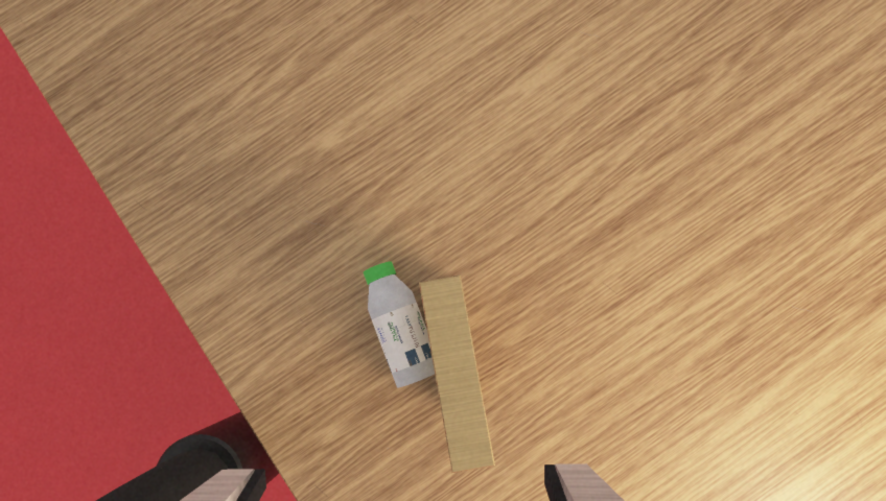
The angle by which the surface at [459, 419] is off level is 0°.
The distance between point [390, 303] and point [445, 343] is 17.8 cm.
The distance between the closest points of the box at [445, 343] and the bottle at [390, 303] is 0.6 cm.
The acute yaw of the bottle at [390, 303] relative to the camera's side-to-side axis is 69°.
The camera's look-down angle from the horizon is 84°.
